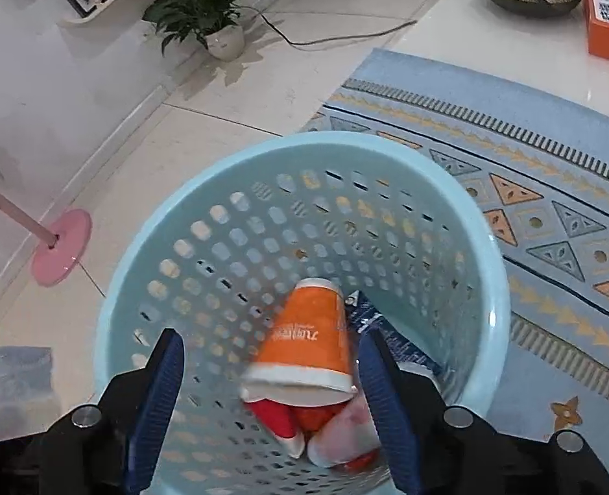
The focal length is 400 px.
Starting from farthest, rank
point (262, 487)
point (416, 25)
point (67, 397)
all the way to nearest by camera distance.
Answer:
1. point (67, 397)
2. point (416, 25)
3. point (262, 487)

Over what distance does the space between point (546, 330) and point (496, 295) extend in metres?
0.274

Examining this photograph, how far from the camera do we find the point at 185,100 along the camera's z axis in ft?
5.409

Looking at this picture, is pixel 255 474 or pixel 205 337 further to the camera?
pixel 205 337

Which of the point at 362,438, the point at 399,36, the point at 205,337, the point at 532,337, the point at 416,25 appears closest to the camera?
the point at 362,438

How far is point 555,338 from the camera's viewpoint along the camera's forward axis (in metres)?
0.366

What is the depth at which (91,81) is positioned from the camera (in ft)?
4.695

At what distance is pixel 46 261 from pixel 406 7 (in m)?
1.881

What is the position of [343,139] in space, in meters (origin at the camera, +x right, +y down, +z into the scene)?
(0.027, -0.072, 0.263)

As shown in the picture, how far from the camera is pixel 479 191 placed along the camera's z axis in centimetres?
49.0

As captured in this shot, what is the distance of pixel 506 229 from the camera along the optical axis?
1.477 feet

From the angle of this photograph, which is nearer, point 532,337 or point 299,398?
point 299,398

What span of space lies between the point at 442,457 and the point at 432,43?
0.777 m

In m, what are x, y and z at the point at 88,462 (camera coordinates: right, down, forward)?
(-0.040, 0.042, 0.060)

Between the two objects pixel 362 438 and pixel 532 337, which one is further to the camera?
pixel 532 337

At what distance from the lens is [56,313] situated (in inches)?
49.41

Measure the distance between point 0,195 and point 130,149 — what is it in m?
0.620

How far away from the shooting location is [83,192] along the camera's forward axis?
5.195 feet

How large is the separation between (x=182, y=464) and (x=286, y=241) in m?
0.208

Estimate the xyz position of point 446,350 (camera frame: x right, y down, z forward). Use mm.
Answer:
(122, 87, 317)

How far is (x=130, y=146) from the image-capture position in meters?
1.619

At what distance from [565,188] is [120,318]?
0.528 m

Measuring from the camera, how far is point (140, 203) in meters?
1.379
